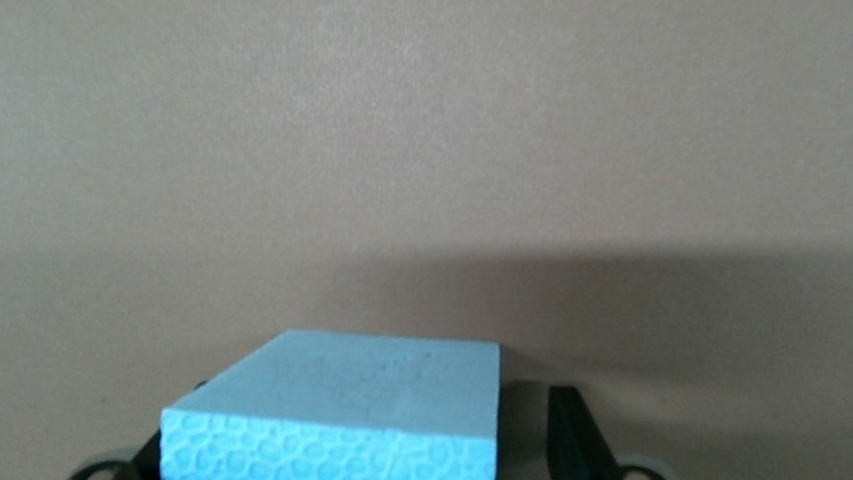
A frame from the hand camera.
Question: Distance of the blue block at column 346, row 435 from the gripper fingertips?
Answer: ~67 mm

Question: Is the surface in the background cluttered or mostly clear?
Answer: The surface is mostly clear.

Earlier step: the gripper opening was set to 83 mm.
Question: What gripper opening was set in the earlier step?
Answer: 83 mm

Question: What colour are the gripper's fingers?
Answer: Black

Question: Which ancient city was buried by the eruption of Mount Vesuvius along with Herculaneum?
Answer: Pompeii

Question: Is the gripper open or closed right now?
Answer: The gripper is open, with its fingers spread apart.

